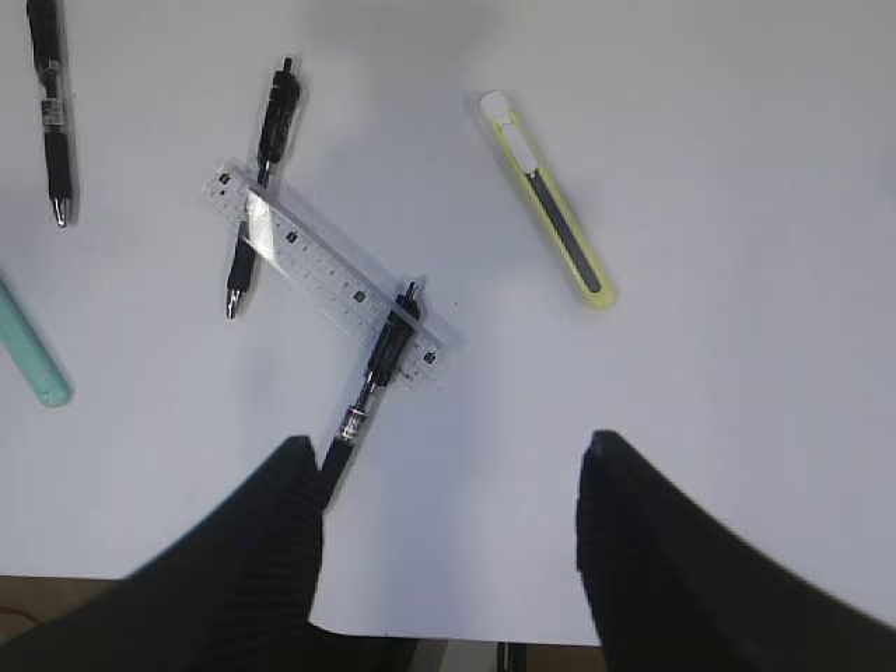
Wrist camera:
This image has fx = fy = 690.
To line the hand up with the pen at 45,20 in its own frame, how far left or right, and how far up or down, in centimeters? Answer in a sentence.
In the gripper's frame, pointing the fingers straight at the pen at 45,20 calls for a shift of 22.2 cm to the left and 6.0 cm up.
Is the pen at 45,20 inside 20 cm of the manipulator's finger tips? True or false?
False.
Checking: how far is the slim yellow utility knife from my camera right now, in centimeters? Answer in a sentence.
The slim yellow utility knife has a depth from the camera of 35.9 cm.
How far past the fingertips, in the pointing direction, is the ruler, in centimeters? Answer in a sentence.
The approach depth from the fingertips to the ruler is about 25.5 cm.
